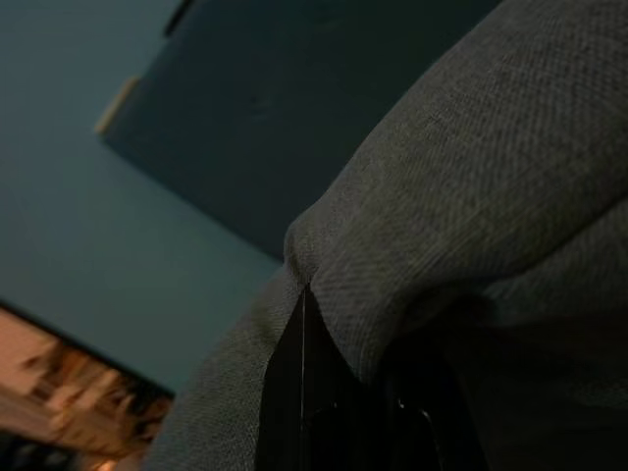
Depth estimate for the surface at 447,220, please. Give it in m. About 0.061 m
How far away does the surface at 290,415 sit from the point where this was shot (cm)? About 6.3 cm
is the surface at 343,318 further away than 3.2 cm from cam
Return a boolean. True
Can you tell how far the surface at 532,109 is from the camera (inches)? About 2.4 in
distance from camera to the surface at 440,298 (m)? About 0.067 m
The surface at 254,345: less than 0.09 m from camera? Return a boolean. False
